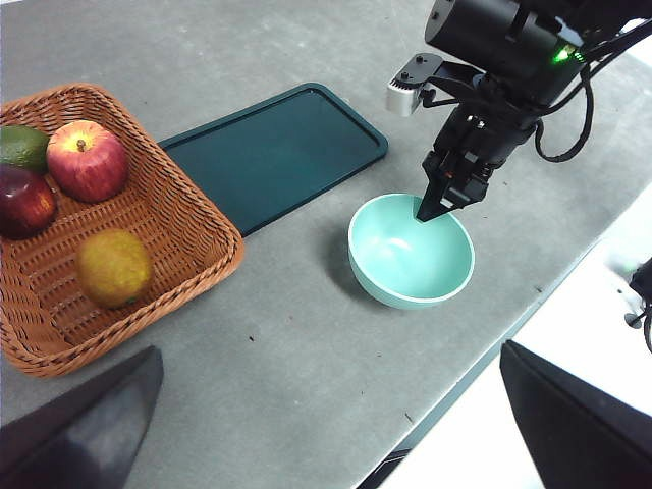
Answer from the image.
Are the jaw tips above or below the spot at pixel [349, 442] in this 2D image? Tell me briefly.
The jaw tips appear above the spot at pixel [349, 442] in the 2D image.
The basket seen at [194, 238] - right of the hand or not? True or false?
false
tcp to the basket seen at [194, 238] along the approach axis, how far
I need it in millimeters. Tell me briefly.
Looks like 316 mm.
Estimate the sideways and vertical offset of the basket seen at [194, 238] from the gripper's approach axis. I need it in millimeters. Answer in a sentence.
It's 136 mm left and 80 mm down in the gripper's frame.
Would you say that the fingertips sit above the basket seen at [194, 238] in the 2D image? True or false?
False.
